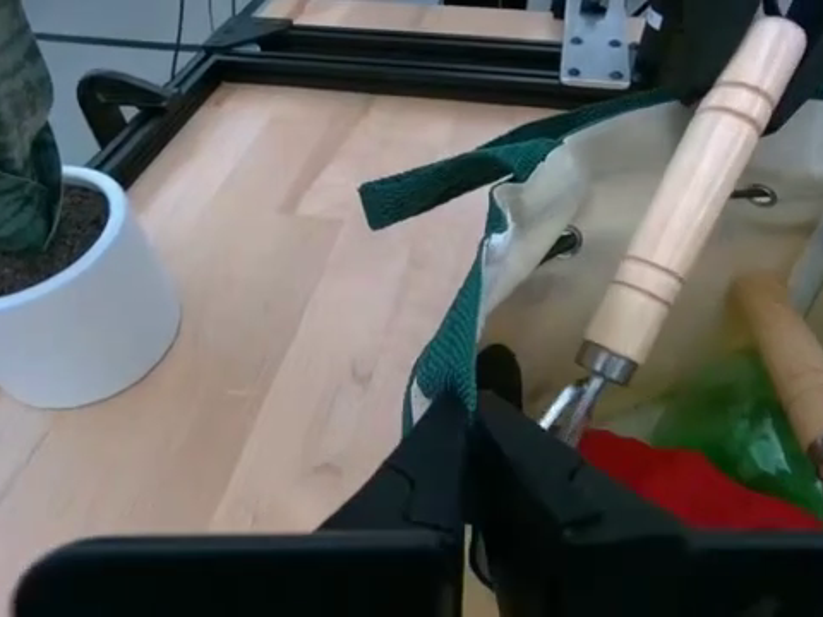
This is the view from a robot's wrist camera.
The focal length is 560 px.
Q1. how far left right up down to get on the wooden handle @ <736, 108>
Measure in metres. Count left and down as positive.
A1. (-0.069, -0.057)

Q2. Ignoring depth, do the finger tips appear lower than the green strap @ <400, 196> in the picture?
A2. yes

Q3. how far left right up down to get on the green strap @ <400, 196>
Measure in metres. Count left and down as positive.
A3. (0.012, -0.032)

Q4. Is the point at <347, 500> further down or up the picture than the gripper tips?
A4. down

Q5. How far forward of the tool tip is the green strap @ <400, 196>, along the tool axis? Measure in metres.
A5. 0.069

